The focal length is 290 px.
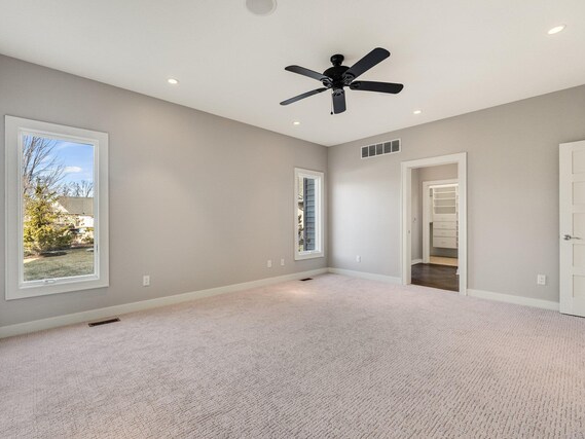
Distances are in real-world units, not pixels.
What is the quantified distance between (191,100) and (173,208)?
60.7 inches

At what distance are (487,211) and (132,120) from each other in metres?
5.19

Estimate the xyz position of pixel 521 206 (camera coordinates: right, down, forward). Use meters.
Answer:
(3.21, -0.19, 3.99)

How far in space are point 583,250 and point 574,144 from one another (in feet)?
4.24

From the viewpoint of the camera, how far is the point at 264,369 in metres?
2.31

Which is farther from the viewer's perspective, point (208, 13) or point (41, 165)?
point (41, 165)

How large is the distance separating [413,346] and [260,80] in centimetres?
331

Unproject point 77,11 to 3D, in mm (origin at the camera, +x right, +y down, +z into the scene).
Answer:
(-1729, -1673, 2330)

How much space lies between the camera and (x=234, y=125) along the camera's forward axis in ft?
15.9

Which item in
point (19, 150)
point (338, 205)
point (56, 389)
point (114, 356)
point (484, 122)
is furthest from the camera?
point (338, 205)

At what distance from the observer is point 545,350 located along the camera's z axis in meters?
2.60

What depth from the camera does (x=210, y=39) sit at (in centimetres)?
266

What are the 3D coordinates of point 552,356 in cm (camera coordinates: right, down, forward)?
(227, 119, 248)

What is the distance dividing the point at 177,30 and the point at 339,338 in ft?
10.7

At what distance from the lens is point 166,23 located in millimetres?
2448

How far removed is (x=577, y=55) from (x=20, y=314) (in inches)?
248

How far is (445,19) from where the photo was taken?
236 centimetres

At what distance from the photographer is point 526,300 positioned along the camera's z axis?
392 cm

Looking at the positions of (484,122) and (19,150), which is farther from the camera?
(484,122)

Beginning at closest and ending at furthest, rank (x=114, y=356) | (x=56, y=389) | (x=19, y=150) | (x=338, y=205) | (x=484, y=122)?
1. (x=56, y=389)
2. (x=114, y=356)
3. (x=19, y=150)
4. (x=484, y=122)
5. (x=338, y=205)

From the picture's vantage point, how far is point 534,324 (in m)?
3.24

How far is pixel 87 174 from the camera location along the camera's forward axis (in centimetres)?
353

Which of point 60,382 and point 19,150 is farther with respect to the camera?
point 19,150
